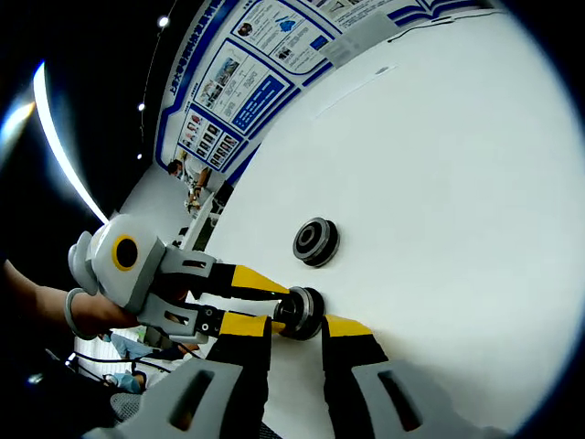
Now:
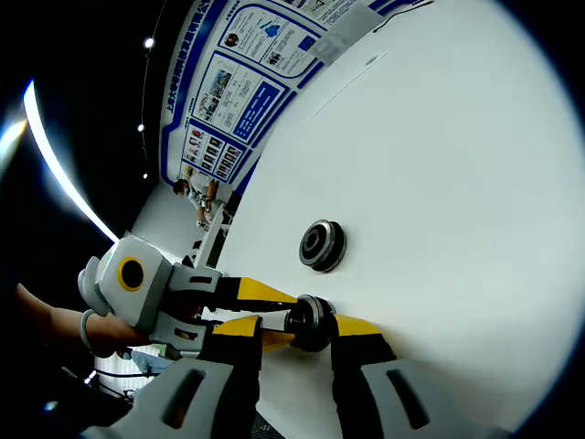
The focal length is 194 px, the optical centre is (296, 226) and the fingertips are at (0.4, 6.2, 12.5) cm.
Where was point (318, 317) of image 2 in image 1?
[309, 308]
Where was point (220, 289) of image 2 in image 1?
[214, 275]
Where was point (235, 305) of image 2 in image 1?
[228, 291]
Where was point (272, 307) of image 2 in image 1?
[264, 296]
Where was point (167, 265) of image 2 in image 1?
[161, 246]
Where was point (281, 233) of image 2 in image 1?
[274, 226]
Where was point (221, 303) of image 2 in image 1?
[214, 288]
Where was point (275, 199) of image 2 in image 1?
[270, 193]
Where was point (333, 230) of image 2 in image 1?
[328, 229]
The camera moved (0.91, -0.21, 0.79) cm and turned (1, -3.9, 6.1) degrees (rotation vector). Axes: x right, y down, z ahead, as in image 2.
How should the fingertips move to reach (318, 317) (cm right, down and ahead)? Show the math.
In image 1: (309, 308)
Lens distortion: small
With the camera's turn undone = (309, 308) rotated by (-1, 3.9, -6.1) degrees = (331, 310)
Shift in x = 331 - 318 = 13 px
Pixels from centre = 331 - 296 = 35 px
Depth = (focal length * move right - pixels from centre * move ahead) / shift = (194 * 0.91 - 35 * 0.79) / 13 = (176.54 - 27.65) / 13 = 148.89 / 13 = 11.5 cm
Right of the camera ~ 1.5 cm
Down from the camera ~ 5.9 cm
Offset = (right, down, depth) - fingertips = (1.5, 5.9, 11.5) - (0.4, 6.2, 12.5) = (1.1, -0.3, -1.0) cm
Between the fingers? yes
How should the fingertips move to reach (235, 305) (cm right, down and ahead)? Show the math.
In image 1: (228, 291)
Lens distortion: too large to triangulate
Depth by eye ~ 13.8 cm
Right of the camera ~ -4.7 cm
Down from the camera ~ 6.2 cm
Offset = (right, down, depth) - fingertips = (-4.7, 6.2, 13.8) - (0.4, 6.2, 12.5) = (-5.1, 0.0, 1.3) cm
Between the fingers? no
